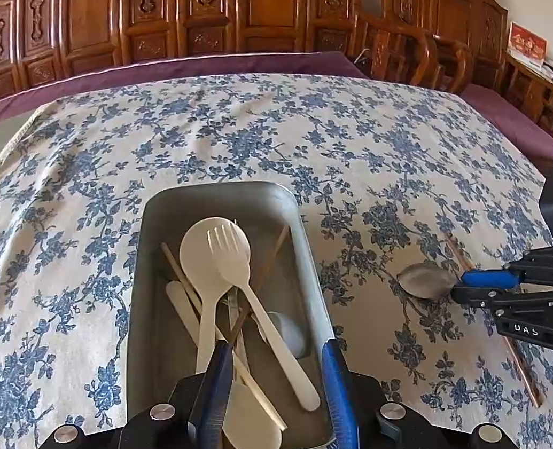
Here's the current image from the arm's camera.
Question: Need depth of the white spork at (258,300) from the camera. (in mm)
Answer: It's about 236 mm away.

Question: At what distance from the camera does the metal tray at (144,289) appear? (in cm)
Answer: 21.7 cm or so.

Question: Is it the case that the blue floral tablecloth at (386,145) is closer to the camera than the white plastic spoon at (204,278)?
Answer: No.

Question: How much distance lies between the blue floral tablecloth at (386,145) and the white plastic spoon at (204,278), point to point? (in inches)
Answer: Roughly 13.5 in.

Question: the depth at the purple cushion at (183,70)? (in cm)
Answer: The purple cushion at (183,70) sits about 97.3 cm away.

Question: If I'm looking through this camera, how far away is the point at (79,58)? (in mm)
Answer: Looks like 1025 mm.

